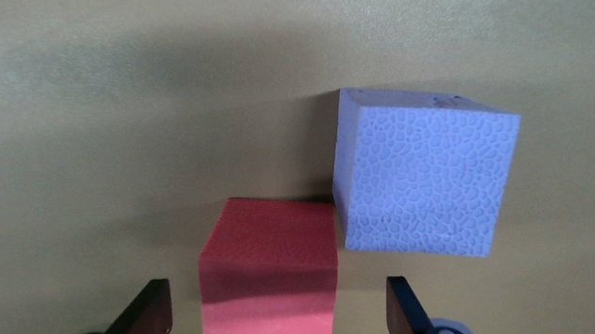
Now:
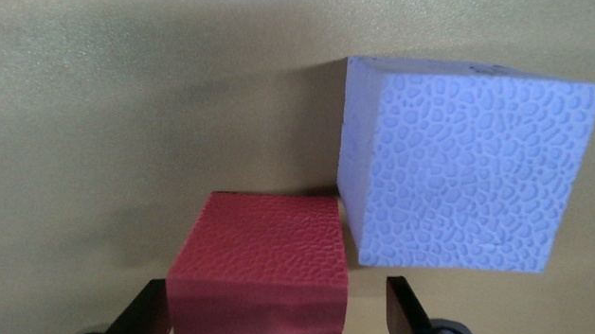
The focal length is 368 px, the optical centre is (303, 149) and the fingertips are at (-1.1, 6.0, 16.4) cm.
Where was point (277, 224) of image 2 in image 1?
[282, 222]
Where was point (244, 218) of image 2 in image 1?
[256, 218]
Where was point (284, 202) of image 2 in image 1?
[288, 206]
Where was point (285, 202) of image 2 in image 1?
[289, 206]
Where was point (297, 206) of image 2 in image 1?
[299, 209]
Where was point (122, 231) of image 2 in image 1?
[152, 229]
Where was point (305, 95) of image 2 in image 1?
[306, 119]
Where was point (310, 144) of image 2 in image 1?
[310, 158]
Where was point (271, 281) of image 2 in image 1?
[278, 262]
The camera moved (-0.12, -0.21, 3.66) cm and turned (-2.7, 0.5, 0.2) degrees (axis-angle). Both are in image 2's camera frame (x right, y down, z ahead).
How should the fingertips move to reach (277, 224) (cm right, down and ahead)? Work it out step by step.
Match in image 1: (282, 222)
Lens distortion: small
Corrected for the turn = (282, 222) rotated by (2.7, -0.5, -0.2) degrees = (279, 204)
Parallax in y = 204 - 224 = -20 px
Pixels from centre = 204 - 149 = 55 px
Depth = (focal length * move down - pixels from centre * move ahead) / parallax = (368 * (-0.21) - 55 * 3.66) / (-20) = (-77.28 - 201.3) / (-20) = -278.58 / (-20) = 13.9 cm
Right of the camera = (x - centre x) * depth / focal length = (277 - 303) * 13.9 / 368 = -1.0 cm
Down from the camera = (y - centre y) * depth / focal length = (224 - 149) * 13.9 / 368 = 2.8 cm
From the fingertips = (right, down, depth) - fingertips = (-1.0, 2.8, 13.9) - (-1.1, 6.0, 16.4) = (0.1, -3.2, -2.5) cm
Between the fingers? no
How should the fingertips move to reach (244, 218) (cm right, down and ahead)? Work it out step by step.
Match in image 1: (256, 218)
Lens distortion: small, but the shift is too small to rely on once the turn is undone
Estimated depth ~ 15.0 cm
Right of the camera = (x - centre x) * depth / focal length = (244 - 303) * 15.0 / 368 = -2.4 cm
Down from the camera = (y - centre y) * depth / focal length = (218 - 149) * 15.0 / 368 = 2.8 cm
From the fingertips = (right, down, depth) - fingertips = (-2.4, 2.8, 15.0) - (-1.1, 6.0, 16.4) = (-1.3, -3.2, -1.4) cm
Between the fingers? no
